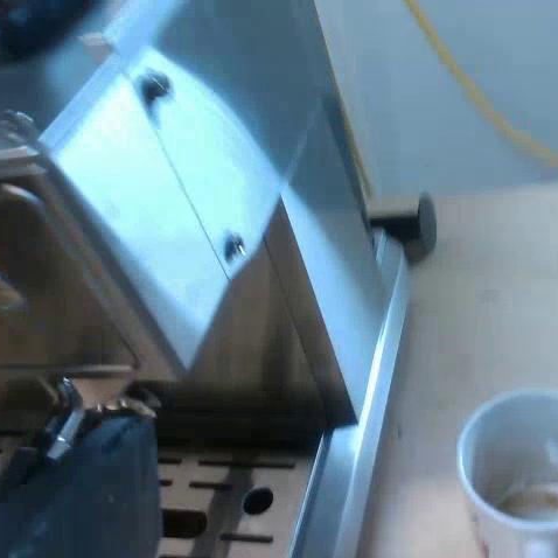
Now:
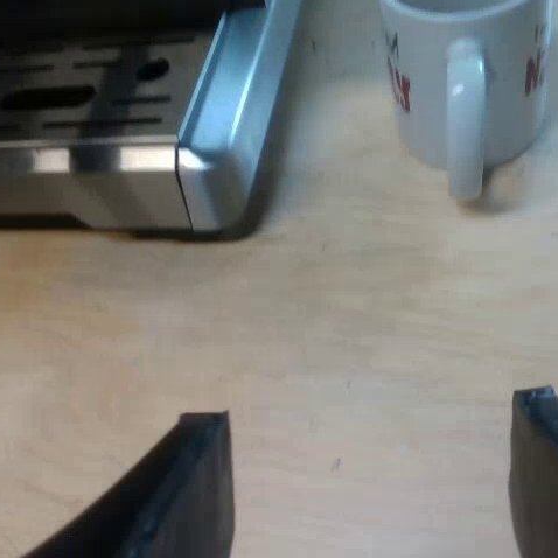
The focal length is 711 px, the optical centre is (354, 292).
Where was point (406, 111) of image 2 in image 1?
out of view
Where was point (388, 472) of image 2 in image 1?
out of view
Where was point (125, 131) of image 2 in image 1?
out of view
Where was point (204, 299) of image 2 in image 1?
out of view
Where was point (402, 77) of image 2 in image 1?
[482, 542]
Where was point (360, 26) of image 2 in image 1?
[441, 416]
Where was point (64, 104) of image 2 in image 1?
[179, 526]
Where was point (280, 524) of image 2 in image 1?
out of view
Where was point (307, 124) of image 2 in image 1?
[392, 530]
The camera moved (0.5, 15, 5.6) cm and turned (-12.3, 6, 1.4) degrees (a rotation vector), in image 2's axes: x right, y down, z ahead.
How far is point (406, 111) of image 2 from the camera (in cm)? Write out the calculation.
Match in image 1: out of view, so can't triangulate
Depth ≈ 36.3 cm
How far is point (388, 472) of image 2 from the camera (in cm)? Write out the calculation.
Match in image 1: out of view, so can't triangulate
Depth ≈ 29.1 cm
